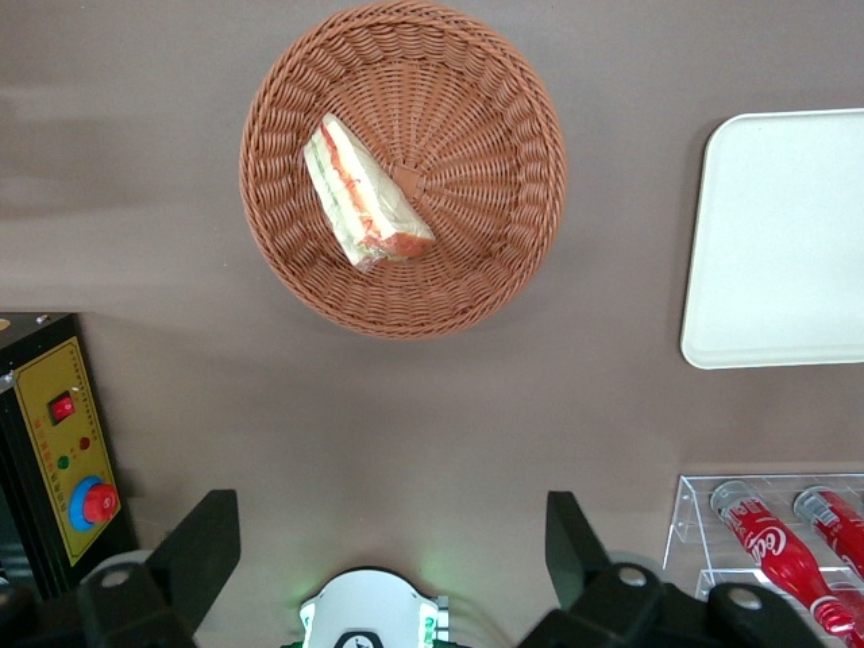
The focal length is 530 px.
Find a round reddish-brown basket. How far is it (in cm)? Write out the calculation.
Location: (500, 230)
Opposite edges: (239, 169), (564, 169)
Apparent size = 564 - 239 = 325 px
Real size: about 28.8 cm
Depth = focal length * real size / apparent size = 530 * 28.8 / 325 = 47.0 cm
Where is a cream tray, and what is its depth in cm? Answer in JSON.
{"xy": [783, 243], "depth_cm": 54.1}
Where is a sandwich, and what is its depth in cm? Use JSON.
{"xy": [363, 189], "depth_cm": 42.7}
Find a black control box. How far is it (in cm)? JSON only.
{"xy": [60, 461], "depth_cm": 53.1}
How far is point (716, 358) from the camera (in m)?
0.59
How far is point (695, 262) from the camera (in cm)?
54.6
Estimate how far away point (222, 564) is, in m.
0.14
